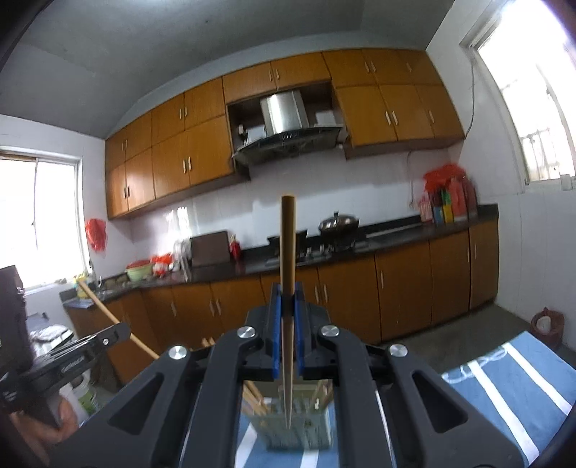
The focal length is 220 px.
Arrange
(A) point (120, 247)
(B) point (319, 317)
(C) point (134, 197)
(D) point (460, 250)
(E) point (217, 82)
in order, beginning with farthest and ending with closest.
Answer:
1. (A) point (120, 247)
2. (C) point (134, 197)
3. (E) point (217, 82)
4. (D) point (460, 250)
5. (B) point (319, 317)

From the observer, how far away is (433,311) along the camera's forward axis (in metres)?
1.315

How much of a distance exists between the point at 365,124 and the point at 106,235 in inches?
105.50

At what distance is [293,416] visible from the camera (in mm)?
247

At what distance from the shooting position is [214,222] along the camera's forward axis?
206.7cm

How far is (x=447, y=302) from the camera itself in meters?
1.293

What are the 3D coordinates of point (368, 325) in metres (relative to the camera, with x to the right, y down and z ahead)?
(0.567, 0.638, 1.386)

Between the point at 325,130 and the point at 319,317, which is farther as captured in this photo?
the point at 325,130

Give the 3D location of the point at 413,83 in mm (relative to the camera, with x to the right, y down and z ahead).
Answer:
(1107, -1320, 1358)

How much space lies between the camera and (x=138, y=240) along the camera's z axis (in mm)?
2231

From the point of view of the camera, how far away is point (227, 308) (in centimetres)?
149.2

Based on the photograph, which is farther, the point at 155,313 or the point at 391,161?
the point at 391,161

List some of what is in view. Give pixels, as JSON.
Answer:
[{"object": "pale rectangular holder", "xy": [298, 428]}]

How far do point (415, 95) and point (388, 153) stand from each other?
24.48 inches

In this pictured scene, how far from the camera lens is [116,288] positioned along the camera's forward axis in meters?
1.551

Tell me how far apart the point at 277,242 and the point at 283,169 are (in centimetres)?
72.2

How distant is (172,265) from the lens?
2038 millimetres

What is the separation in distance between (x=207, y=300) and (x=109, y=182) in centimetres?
176.0
